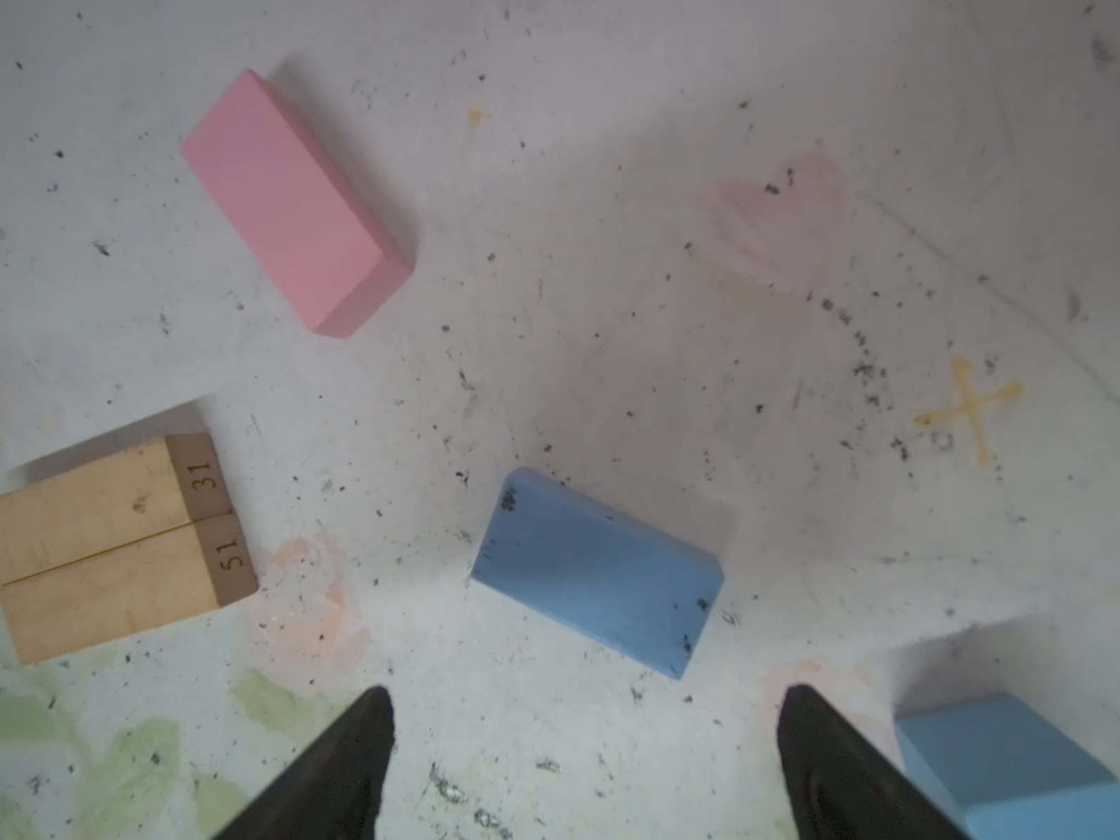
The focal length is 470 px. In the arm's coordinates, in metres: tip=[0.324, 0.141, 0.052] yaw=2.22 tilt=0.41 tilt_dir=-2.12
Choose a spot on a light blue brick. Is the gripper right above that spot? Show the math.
Light blue brick: pixel (597, 570)
Where the gripper would land: (599, 644)
Error right in the image ~ 0.000 m
Error up in the image ~ 0.018 m
Image right, in the arm's axes = (cos(yaw), sin(yaw)) = (cos(2.22), sin(2.22)) = (-0.605, 0.797)
Image up, in the arm's axes = (-sin(yaw), cos(yaw)) = (-0.797, -0.605)
Move = error right * image right + error up * image up = 0.000 * (-0.605, 0.797) + 0.018 * (-0.797, -0.605) = (-0.014, -0.011) m
Target = tip + move = (0.324, 0.141) + (-0.014, -0.011) = (0.310, 0.130) m
Distance to move = sqrt((-0.014)**2 + (-0.011)**2) = 0.018 m
Lined up (within 0.02 m)? 0.018 < 0.02, so yes
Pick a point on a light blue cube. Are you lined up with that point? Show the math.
Light blue cube: pixel (1012, 771)
Where the gripper would land: (599, 644)
Error right in the image ~ 0.093 m
Error up in the image ~ -0.018 m
Image right, in the arm's axes = (cos(yaw), sin(yaw)) = (cos(2.22), sin(2.22)) = (-0.605, 0.797)
Image up, in the arm's axes = (-sin(yaw), cos(yaw)) = (-0.797, -0.605)
Move = error right * image right + error up * image up = 0.093 * (-0.605, 0.797) + (-0.018) * (-0.797, -0.605) = (-0.042, 0.085) m
Target = tip + move = (0.324, 0.141) + (-0.042, 0.085) = (0.282, 0.226) m
Distance to move = sqrt((-0.042)**2 + 0.085**2) = 0.095 m
Lined up (within 0.02 m)? 0.095 >= 0.02, so no
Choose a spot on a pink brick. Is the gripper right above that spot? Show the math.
Pink brick: pixel (293, 199)
Where the gripper would land: (599, 644)
Error right in the image ~ -0.080 m
Error up in the image ~ 0.108 m
Image right, in the arm's axes = (cos(yaw), sin(yaw)) = (cos(2.22), sin(2.22)) = (-0.605, 0.797)
Image up, in the arm's axes = (-sin(yaw), cos(yaw)) = (-0.797, -0.605)
Move = error right * image right + error up * image up = -0.080 * (-0.605, 0.797) + 0.108 * (-0.797, -0.605) = (-0.038, -0.129) m
Target = tip + move = (0.324, 0.141) + (-0.038, -0.129) = (0.286, 0.012) m
Distance to move = sqrt((-0.038)**2 + (-0.129)**2) = 0.134 m
Lined up (within 0.02 m)? 0.134 >= 0.02, so no
